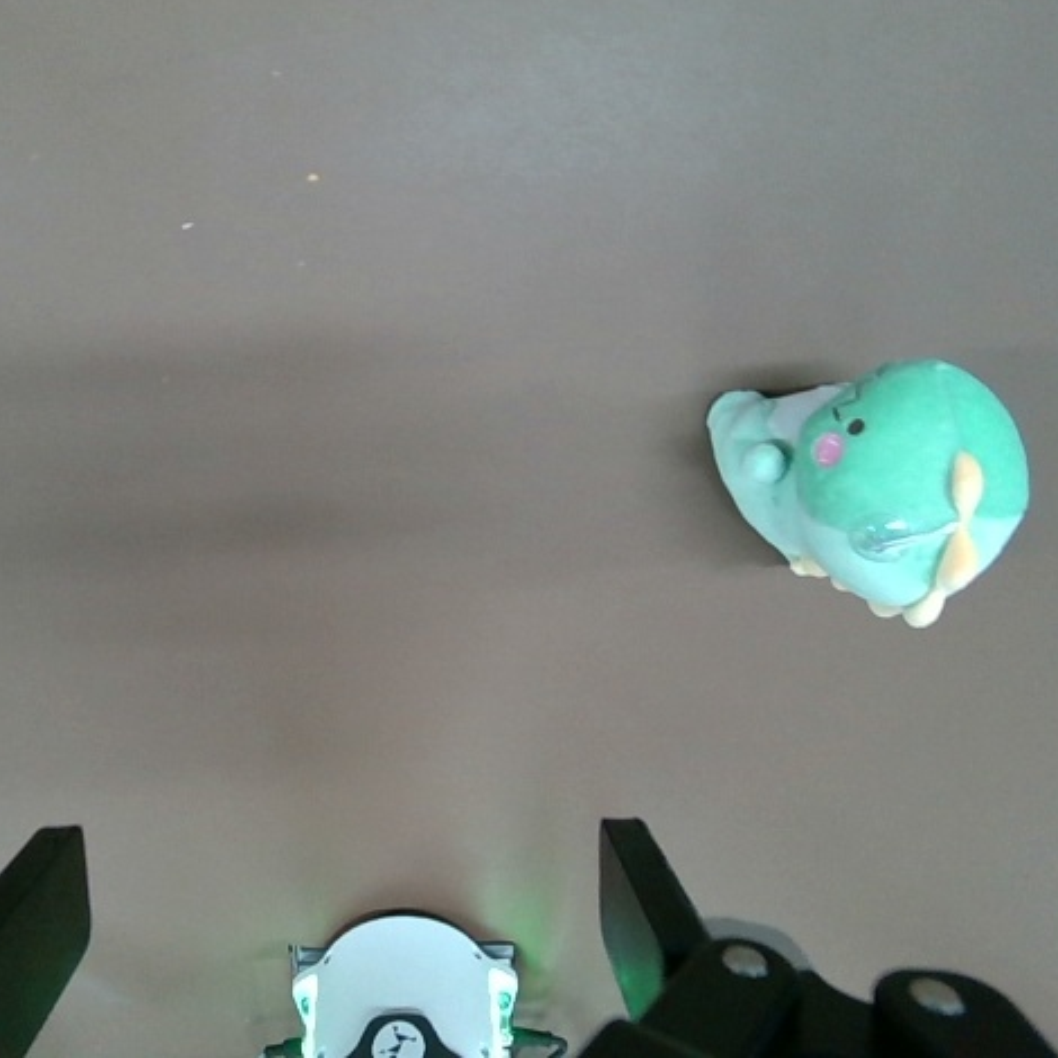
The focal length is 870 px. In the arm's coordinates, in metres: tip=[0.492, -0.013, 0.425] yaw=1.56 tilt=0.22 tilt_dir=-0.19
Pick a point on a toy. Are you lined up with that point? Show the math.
Toy: pixel (883, 482)
Where the gripper would land: (403, 399)
Error right in the picture ≈ 0.232 m
Error up in the picture ≈ -0.010 m
Picture right, in the arm's axes = (cos(yaw), sin(yaw)) = (cos(1.56), sin(1.56)) = (0.011, 1.000)
Picture up, in the arm's axes = (-sin(yaw), cos(yaw)) = (-1.000, 0.011)
Move = error right × picture right + error up × picture up = 0.232 × (0.011, 1.000) + (-0.010) × (-1.000, 0.011) = (0.013, 0.232) m
New position = tip + move = (0.492, -0.013) + (0.013, 0.232) = (0.505, 0.219) m
Distance to move = √(0.013² + 0.232²) = 0.232 m
Lined up (within 0.02 m)? 0.232 ≥ 0.02, so no
